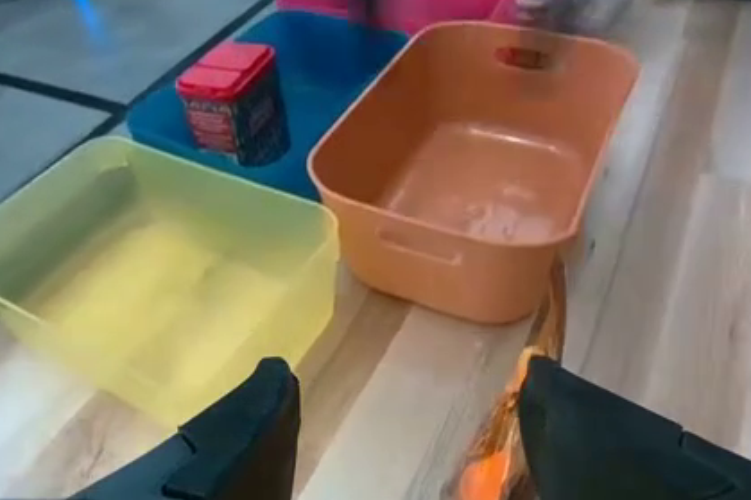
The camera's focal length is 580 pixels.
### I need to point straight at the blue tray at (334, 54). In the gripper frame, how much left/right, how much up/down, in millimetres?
left: 27 millimetres, up: 73 millimetres

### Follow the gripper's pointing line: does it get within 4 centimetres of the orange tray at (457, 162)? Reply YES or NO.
NO

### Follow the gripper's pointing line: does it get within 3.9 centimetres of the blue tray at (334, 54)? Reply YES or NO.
NO

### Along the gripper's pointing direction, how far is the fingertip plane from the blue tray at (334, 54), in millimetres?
417 millimetres

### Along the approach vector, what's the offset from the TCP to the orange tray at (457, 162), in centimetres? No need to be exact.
34 centimetres

